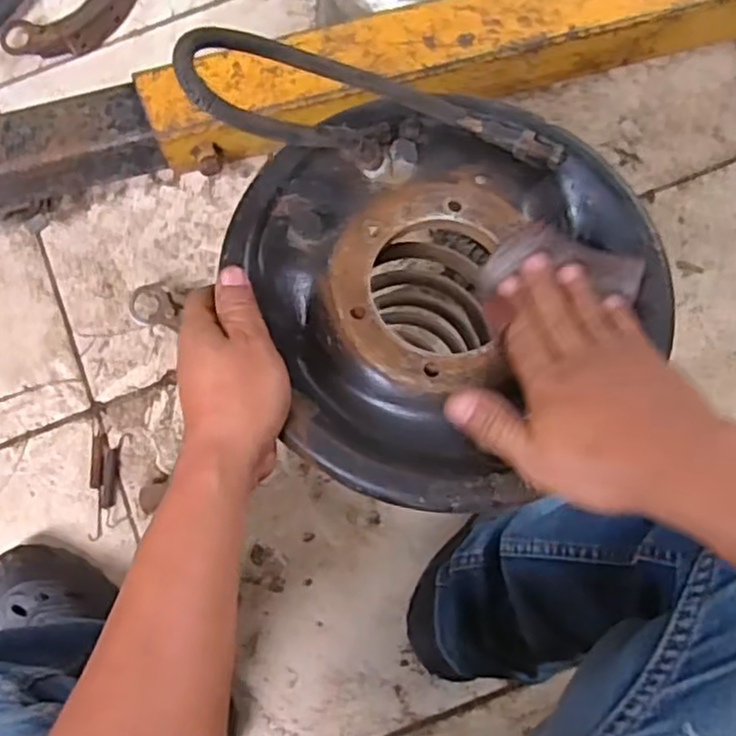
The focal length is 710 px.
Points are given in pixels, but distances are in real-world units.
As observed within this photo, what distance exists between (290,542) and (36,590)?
0.805ft

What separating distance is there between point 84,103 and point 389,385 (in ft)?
1.35

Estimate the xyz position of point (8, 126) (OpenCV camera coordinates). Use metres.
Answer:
(-0.321, -0.215, 0.614)

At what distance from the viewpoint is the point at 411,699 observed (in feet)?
2.25

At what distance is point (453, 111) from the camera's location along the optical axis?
1.543ft

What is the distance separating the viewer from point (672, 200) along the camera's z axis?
0.79 meters

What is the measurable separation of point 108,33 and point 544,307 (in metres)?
0.65

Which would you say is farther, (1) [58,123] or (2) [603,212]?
(1) [58,123]

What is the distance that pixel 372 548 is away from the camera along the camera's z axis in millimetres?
701

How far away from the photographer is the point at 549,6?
0.64 meters

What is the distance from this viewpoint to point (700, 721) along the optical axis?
336 millimetres

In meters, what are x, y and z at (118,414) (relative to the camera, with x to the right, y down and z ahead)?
(-0.265, 0.049, 0.736)

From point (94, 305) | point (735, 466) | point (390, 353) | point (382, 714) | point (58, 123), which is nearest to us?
point (735, 466)

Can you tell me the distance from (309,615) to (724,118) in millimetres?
685

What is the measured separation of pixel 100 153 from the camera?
614 millimetres

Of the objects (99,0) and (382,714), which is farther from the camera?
(99,0)

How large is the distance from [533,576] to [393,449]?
17.9 cm

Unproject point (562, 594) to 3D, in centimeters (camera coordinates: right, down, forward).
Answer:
(13.2, 15.7, 50.3)

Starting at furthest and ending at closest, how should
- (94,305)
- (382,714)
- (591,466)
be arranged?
(94,305) > (382,714) > (591,466)

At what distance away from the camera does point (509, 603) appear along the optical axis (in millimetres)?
560

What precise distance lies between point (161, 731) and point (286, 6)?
2.564ft

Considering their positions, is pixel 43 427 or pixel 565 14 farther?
pixel 43 427

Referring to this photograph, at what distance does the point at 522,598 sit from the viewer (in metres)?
0.53
